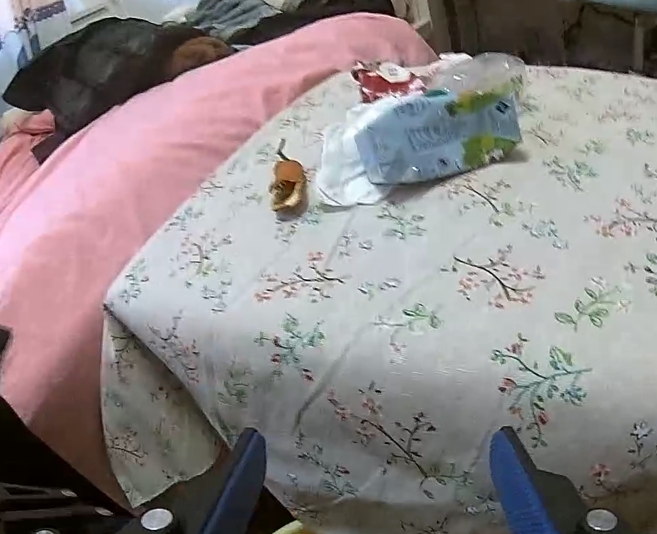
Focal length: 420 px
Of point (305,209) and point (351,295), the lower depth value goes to point (351,295).
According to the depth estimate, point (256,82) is fifty-nine centimetres from the camera.
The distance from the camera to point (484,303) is twenty-one centimetres.
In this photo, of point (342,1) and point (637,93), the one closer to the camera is point (637,93).
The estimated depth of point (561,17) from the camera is one hundred thirty-one centimetres.
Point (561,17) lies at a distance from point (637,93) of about one hundred thirty-seven centimetres.
